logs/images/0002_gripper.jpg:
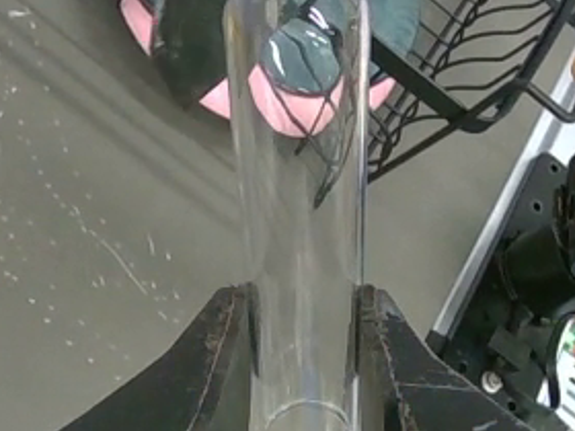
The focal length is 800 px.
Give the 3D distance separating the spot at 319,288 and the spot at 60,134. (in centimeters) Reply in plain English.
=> 34.2 centimetres
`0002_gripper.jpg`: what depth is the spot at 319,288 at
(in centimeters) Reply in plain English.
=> 13.6 centimetres or so.
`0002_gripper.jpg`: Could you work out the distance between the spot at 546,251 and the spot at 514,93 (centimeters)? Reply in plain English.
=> About 16.1 centimetres apart.
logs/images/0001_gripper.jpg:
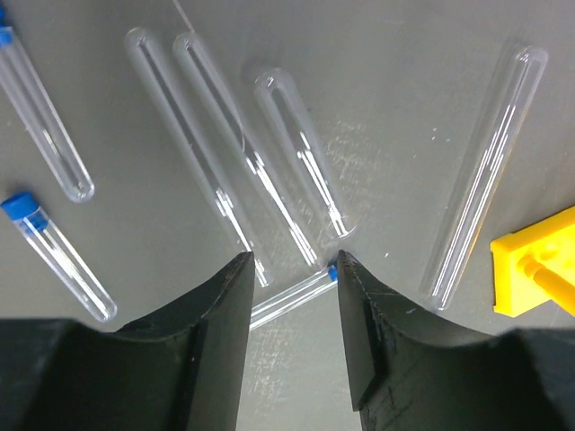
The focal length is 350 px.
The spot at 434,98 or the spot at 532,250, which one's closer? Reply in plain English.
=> It's the spot at 434,98.
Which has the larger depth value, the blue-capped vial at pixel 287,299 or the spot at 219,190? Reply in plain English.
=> the blue-capped vial at pixel 287,299
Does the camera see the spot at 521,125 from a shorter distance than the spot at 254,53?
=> no
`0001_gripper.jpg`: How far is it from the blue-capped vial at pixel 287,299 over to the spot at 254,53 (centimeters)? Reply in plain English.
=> 15.3 centimetres or so.
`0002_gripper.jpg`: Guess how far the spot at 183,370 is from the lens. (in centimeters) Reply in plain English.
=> Roughly 10.3 centimetres.
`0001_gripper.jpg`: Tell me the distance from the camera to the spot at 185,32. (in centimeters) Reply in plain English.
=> 15.6 centimetres.
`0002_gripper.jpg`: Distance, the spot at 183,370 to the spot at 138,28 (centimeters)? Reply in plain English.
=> Close to 37.5 centimetres.
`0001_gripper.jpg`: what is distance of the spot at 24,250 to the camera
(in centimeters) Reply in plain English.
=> 18.1 centimetres.
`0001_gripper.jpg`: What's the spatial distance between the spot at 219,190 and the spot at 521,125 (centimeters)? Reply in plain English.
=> That's roughly 19.4 centimetres.
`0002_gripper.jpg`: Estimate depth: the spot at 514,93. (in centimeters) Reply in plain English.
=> It's 35.5 centimetres away.
